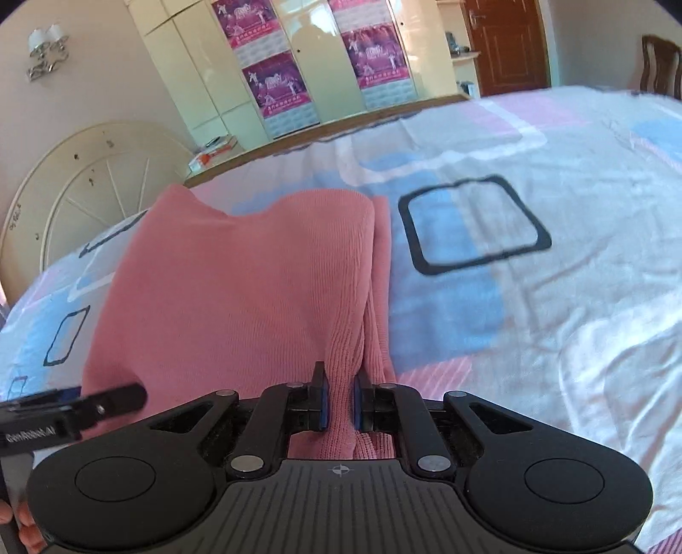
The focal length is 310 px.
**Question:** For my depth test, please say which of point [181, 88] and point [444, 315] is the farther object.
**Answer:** point [181, 88]

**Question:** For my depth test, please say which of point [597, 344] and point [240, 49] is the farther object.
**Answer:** point [240, 49]

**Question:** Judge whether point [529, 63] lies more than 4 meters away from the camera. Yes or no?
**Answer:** no

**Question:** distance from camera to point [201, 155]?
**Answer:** approximately 2.01 meters

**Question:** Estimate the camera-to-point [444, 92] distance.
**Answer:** approximately 2.03 meters

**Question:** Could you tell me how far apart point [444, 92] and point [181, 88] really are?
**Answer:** approximately 2.07 meters

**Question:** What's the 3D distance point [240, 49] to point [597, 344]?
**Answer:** approximately 2.58 meters

